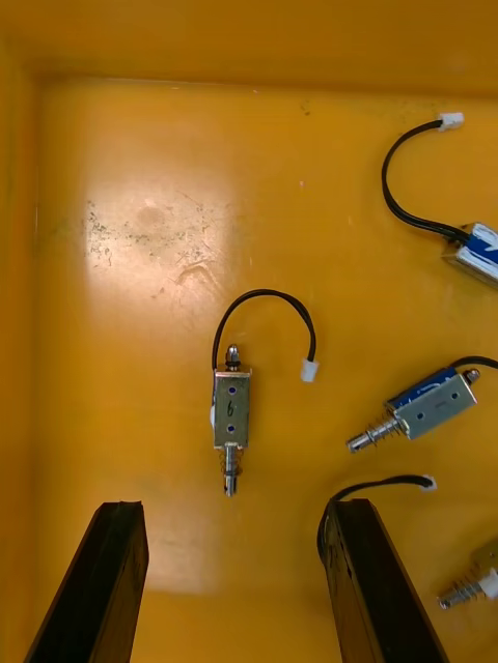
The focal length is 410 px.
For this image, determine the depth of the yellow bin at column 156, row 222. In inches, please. 6.6 in
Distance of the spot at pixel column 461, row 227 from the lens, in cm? 16.2 cm
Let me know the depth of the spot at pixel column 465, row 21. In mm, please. 133 mm
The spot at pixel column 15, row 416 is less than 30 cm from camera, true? yes
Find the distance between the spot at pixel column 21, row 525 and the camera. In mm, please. 172 mm
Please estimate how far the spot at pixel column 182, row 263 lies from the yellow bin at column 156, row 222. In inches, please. 0.8 in
